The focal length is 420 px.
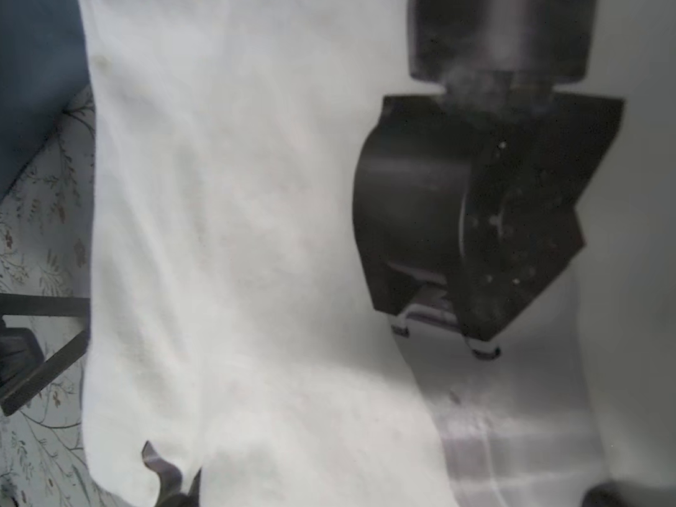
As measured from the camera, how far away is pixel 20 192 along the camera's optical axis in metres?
0.34

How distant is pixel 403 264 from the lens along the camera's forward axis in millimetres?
103

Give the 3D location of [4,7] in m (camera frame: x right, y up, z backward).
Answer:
(-0.169, 0.117, -0.246)

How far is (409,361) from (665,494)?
62 millimetres

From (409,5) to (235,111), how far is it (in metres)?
0.06

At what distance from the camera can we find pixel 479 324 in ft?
0.31

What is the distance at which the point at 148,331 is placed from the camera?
161mm

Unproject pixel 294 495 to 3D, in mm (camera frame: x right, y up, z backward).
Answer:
(-13, -69, -127)

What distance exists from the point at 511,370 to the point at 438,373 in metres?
0.02

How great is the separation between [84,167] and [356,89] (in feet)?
0.76

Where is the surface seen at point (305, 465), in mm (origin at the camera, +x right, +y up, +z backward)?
(-9, -59, -123)

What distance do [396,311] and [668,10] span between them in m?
0.08

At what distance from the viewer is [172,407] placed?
0.16 metres

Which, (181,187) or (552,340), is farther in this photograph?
(181,187)

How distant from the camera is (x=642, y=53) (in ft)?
0.24

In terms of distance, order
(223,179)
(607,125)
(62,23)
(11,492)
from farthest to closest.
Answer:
(11,492), (62,23), (223,179), (607,125)

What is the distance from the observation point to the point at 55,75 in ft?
0.80

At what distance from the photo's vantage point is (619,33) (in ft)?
0.24

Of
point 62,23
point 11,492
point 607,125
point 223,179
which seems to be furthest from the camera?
point 11,492

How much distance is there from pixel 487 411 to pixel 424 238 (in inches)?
1.64

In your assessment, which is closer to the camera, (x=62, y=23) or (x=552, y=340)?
(x=552, y=340)

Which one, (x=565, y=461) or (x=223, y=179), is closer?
(x=565, y=461)

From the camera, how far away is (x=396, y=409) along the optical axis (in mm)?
107
